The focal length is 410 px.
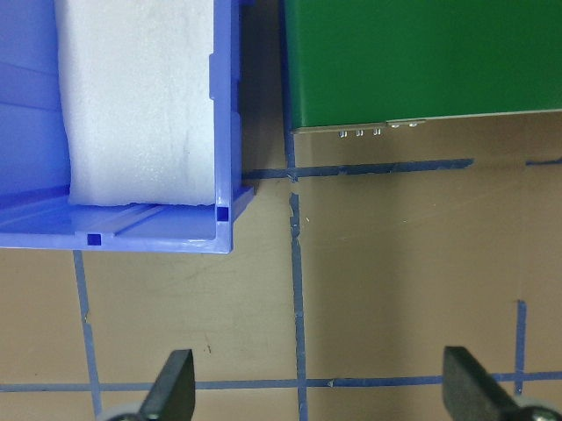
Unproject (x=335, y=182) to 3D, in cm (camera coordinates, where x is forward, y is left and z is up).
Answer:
(42.4, -5.5, 3.1)

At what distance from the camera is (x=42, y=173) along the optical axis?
0.37m

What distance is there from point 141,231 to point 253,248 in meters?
0.15

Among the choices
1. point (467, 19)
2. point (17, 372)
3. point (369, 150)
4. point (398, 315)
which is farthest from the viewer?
point (17, 372)

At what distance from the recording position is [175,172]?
1.296 feet

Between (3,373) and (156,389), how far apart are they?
0.48 metres

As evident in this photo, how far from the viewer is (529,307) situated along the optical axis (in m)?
0.44

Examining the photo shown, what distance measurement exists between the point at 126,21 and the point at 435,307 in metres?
0.42

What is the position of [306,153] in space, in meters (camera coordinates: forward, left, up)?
(0.420, -0.024, 0.061)

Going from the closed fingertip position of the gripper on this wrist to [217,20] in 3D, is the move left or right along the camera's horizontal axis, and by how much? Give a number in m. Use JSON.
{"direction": "left", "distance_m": 0.056}

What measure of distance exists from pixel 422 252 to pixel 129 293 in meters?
0.32

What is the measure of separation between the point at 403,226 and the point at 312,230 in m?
0.10

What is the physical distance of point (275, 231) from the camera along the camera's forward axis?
43.5 centimetres

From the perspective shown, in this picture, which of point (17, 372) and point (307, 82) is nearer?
point (307, 82)

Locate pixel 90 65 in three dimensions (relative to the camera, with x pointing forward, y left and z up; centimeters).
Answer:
(38.3, 18.2, 13.9)

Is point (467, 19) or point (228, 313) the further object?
point (228, 313)

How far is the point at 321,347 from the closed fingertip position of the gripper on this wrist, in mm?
311

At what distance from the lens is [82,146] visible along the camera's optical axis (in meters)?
0.39

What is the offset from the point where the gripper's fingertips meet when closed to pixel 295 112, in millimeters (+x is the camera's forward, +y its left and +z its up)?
(188, 2, 143)

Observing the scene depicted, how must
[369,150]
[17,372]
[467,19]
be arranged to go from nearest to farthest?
1. [467,19]
2. [369,150]
3. [17,372]

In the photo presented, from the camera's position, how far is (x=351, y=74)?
336 mm

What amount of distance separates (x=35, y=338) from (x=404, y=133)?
18.51 inches

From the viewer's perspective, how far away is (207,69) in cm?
38.0

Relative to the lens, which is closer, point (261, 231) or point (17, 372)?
point (261, 231)

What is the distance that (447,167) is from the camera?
1.367ft

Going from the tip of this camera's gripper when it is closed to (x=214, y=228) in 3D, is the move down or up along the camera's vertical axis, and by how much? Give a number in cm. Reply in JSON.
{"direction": "up", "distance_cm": 4.4}

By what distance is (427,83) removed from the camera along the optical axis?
0.33 metres
